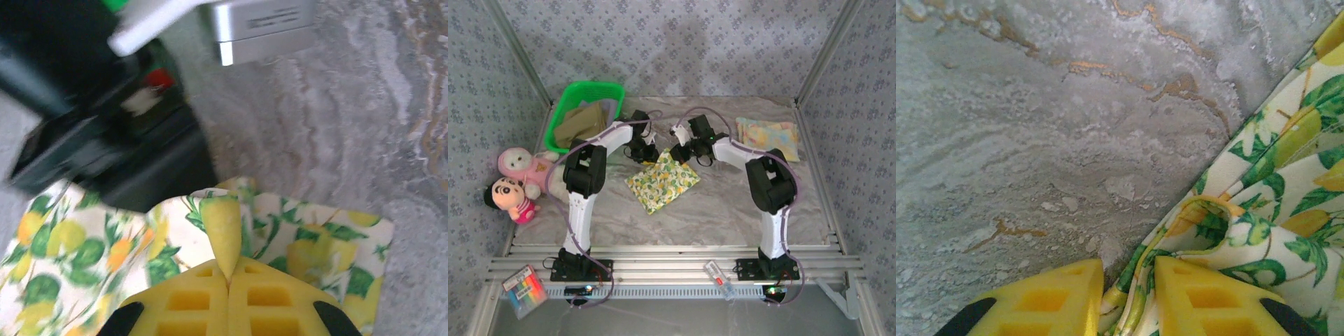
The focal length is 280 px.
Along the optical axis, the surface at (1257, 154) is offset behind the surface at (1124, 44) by 2.2 cm.
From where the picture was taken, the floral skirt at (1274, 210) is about 9.5 cm away.
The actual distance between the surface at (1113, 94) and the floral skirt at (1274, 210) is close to 6.9 cm.
